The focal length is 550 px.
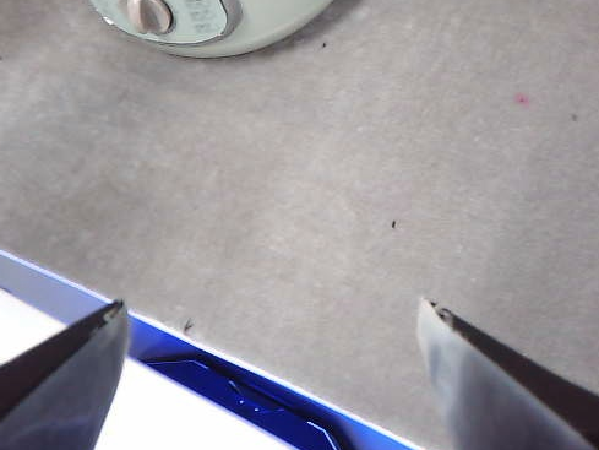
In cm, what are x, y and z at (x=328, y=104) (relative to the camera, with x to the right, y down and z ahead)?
(2.3, -9.3, 42.6)

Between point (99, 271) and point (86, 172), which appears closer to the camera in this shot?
point (99, 271)

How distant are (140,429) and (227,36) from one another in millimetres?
279

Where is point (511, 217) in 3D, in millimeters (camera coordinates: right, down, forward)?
(142, -5, 375)

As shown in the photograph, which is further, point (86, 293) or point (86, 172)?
point (86, 172)

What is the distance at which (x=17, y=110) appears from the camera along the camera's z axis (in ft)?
1.534

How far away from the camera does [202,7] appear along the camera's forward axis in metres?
0.370

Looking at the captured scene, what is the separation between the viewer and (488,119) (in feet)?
1.315

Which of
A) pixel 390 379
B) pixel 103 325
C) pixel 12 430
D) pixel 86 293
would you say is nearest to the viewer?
pixel 12 430

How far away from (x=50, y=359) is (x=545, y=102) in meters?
0.390

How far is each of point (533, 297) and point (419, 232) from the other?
81 mm

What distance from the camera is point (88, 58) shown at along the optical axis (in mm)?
476

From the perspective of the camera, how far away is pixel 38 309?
0.406 m

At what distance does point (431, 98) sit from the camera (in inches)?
16.28

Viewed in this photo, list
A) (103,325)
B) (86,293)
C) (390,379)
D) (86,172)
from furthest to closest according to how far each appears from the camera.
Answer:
(86,172)
(86,293)
(390,379)
(103,325)

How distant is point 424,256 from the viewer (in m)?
0.376

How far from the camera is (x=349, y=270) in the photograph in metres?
0.381

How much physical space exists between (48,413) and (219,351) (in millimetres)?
291

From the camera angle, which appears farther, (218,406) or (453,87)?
(453,87)

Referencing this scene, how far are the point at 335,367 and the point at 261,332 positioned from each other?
0.054 meters

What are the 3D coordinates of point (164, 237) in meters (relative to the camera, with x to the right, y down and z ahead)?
(-0.101, 0.009, 0.410)

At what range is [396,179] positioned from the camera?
397 millimetres

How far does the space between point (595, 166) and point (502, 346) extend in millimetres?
318
